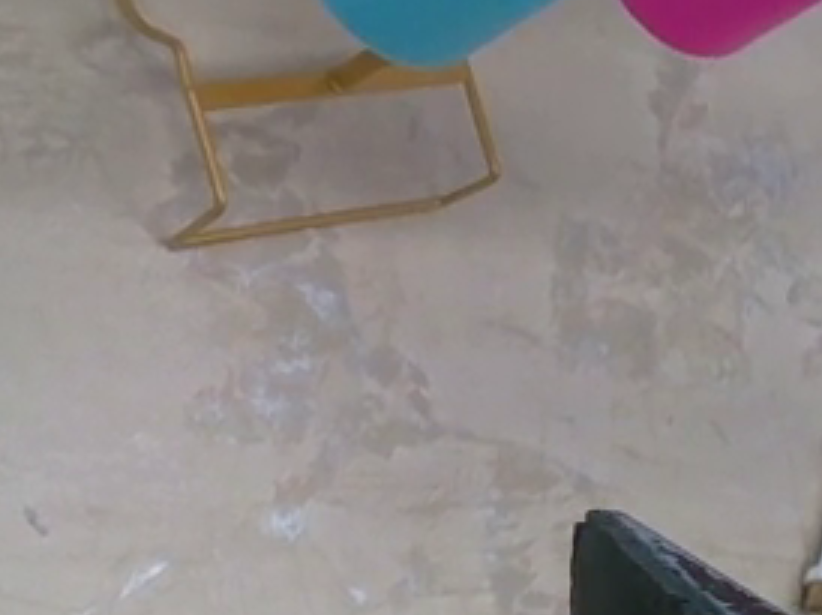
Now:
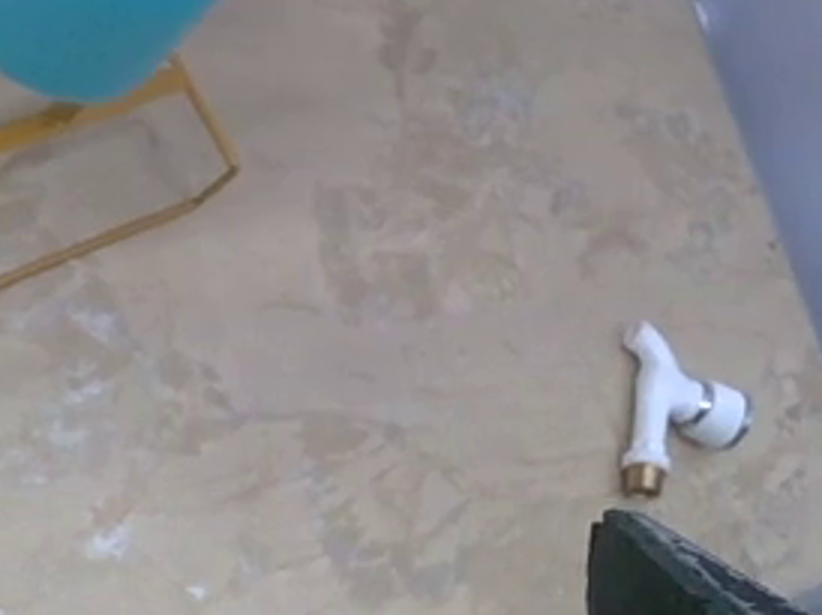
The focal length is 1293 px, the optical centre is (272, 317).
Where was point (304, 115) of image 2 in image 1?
[564, 141]
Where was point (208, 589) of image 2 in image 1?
[369, 595]
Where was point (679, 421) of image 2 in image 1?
out of view
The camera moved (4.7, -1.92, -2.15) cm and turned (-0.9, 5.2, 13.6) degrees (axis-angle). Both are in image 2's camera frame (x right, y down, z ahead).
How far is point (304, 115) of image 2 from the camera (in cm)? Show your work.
Match in image 1: (564, 141)
Lens distortion: small
Corrected for the turn = (564, 141) rotated by (0.9, -5.2, -13.6) degrees = (393, 74)
Shift in x = 393 - 304 = 89 px
Pixels from centre = 393 - 272 = 121 px
Depth = (focal length · move right - pixels from centre · move ahead) / shift = (1293 · 4.7 - 121 · (-2.15)) / 89 = (6077.1 - (-260.15)) / 89 = 6337.25 / 89 = 71.2 cm
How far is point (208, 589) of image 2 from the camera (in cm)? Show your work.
Match in image 1: (369, 595)
Lens distortion: small
Corrected for the turn = (369, 595) rotated by (0.9, -5.2, -13.6) degrees = (312, 556)
Shift in x = 312 - 208 = 104 px
Pixels from centre = 312 - 272 = 40 px
Depth = (focal length · move right - pixels from centre · move ahead) / shift = (1293 · 4.7 - 40 · (-2.15)) / 104 = (6077.1 - (-86)) / 104 = 6163.1 / 104 = 59.3 cm
